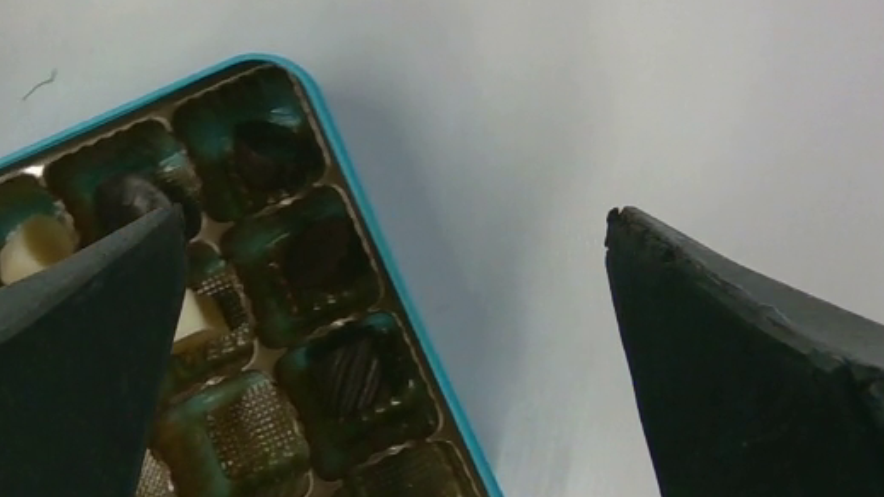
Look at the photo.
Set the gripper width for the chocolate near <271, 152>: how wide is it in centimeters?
2.5 cm.
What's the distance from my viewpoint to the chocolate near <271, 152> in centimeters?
25.7 cm.
